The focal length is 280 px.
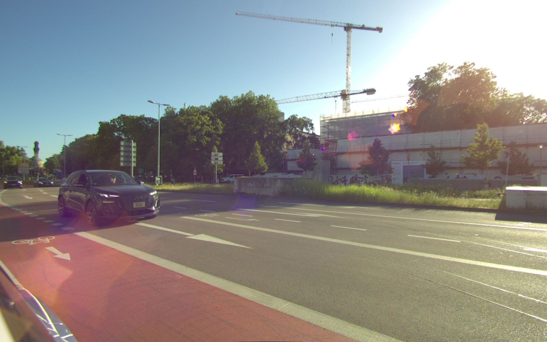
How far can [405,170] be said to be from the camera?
45.0 metres

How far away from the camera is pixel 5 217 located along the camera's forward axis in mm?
10499

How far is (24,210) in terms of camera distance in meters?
12.6

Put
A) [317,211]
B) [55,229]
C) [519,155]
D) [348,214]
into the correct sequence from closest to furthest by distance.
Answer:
1. [55,229]
2. [348,214]
3. [317,211]
4. [519,155]

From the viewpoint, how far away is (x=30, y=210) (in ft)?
41.6

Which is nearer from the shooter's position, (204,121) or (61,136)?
(61,136)

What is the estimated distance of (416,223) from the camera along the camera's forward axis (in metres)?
7.95

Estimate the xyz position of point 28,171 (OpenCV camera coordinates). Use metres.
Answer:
(-57.93, 0.27, 68.53)

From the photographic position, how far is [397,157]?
156 feet

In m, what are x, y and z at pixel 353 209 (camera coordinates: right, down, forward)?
(3.33, 1.50, 11.24)

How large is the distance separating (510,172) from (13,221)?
4644 centimetres

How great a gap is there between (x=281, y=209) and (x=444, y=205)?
6412mm

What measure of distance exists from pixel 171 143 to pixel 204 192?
46058 mm

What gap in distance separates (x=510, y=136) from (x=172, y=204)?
147 ft

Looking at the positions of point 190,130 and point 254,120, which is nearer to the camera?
point 190,130

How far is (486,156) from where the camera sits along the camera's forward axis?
930 inches

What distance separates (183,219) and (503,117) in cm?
5446

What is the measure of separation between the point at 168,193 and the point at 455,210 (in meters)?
18.9

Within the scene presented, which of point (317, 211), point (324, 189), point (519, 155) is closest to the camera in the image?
point (317, 211)

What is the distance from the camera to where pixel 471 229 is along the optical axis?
7.04 m

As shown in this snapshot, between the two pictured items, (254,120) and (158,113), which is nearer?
(158,113)

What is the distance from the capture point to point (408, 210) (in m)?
10.7

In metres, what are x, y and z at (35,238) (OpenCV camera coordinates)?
(-5.63, 1.60, 6.86)
